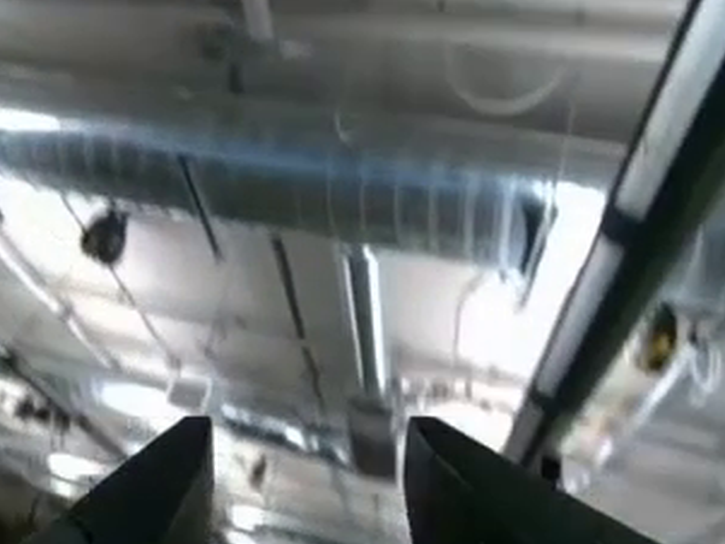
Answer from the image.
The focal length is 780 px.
At what distance from the camera does the spot at pixel (456, 328) appear (metres)? -> Around 2.3 metres.
please estimate depth for the spot at pixel (507, 143)
(in metres) -> Around 1.5 metres.
Estimate the camera's range to the spot at pixel (280, 287). (in metres) -> Around 2.3 metres.
